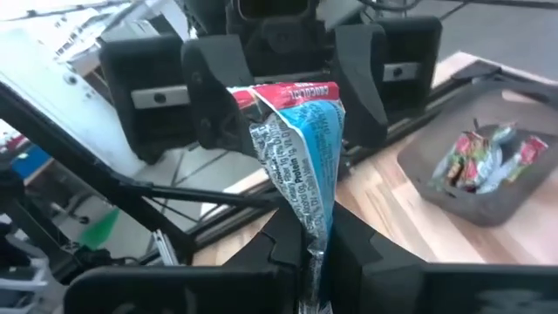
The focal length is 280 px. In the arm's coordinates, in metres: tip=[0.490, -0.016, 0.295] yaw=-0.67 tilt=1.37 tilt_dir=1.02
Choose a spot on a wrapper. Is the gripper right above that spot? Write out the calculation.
Wrapper: pixel (293, 112)
Going straight down, the gripper lands at: (307, 207)
Gap right in the image ≈ 0.015 m, ignoring height (the point only appears left of the landing spot because of the viewpoint)
Gap up in the image ≈ -0.001 m
Image right, in the arm's axes = (cos(yaw), sin(yaw)) = (cos(-0.67), sin(-0.67)) = (0.784, -0.621)
Image up, in the arm's axes = (-sin(yaw), cos(yaw)) = (0.621, 0.784)
Move = gap right * image right + gap up * image up = 0.015 * (0.784, -0.621) + (-0.001) * (0.621, 0.784) = (0.011, -0.010) m
Target = tip + move = (0.490, -0.016) + (0.011, -0.010) = (0.501, -0.026) m
Distance to move = sqrt(0.011^2 + (-0.010)^2) = 0.015 m
Lined up (within 0.02 m)? 0.015 < 0.02, so yes
